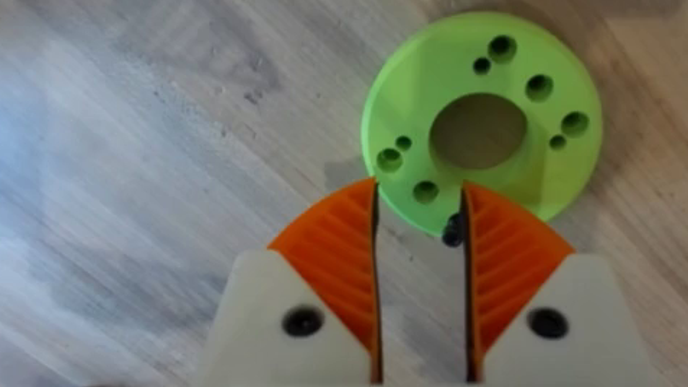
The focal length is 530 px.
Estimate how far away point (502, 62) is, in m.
0.184
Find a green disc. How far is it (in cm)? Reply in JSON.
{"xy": [481, 52], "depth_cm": 18.3}
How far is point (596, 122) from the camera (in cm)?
19.1
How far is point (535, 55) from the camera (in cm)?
18.2
